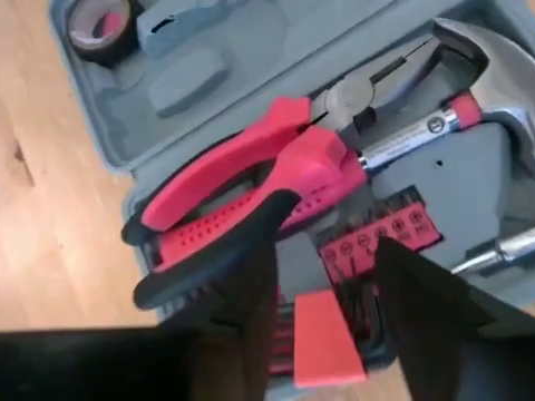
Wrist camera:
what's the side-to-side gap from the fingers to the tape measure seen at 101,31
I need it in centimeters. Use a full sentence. The lateral offset of the tape measure seen at 101,31 from the gripper fingertips is 13.4 cm to the left.
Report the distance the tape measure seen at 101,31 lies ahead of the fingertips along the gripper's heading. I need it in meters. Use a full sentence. The along-axis distance from the fingertips to the tape measure seen at 101,31 works out to 0.153 m.
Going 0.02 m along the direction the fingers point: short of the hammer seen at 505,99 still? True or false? true
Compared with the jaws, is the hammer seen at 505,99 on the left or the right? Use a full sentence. To center on the hammer seen at 505,99, the arm must translate right.
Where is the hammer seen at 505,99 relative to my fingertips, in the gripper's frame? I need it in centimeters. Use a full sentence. The hand-frame displacement from the fingertips to the hammer seen at 505,99 is 7.1 cm to the right, 4.3 cm up and 5.1 cm forward.
